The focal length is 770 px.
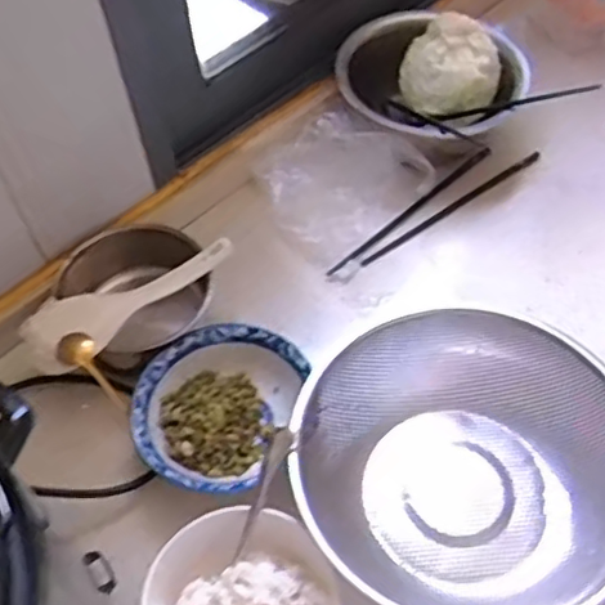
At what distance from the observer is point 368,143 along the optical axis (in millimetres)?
765

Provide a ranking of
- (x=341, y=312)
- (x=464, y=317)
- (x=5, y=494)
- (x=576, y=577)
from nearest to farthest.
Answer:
1. (x=5, y=494)
2. (x=576, y=577)
3. (x=464, y=317)
4. (x=341, y=312)

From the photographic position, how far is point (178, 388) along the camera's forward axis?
2.077ft

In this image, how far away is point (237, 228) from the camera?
30.70 inches

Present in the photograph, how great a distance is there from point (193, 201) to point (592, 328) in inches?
15.83

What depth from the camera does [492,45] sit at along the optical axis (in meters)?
0.809

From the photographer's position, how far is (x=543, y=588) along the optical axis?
20.77 inches

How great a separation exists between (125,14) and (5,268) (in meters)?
0.421

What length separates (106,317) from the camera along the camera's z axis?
632 millimetres

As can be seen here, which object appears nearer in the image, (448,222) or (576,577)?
(576,577)

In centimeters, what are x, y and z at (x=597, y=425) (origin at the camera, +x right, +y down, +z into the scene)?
(21.5, 9.0, 55.7)

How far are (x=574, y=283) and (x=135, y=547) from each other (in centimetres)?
45.9

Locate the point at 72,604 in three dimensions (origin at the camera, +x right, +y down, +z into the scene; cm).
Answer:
(-14.8, 19.4, 48.6)

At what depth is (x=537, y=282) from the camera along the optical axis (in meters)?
0.714

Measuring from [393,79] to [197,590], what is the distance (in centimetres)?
57.8

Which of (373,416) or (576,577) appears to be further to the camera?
(373,416)

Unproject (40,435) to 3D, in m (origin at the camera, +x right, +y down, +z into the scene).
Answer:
(-0.221, 0.113, 0.642)

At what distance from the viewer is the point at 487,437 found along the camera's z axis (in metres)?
0.628

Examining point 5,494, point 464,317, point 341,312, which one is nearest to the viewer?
point 5,494

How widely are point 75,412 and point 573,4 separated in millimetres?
720

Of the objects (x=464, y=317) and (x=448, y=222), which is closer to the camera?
(x=464, y=317)

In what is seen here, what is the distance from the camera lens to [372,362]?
61.4cm

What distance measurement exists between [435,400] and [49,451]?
1.055ft
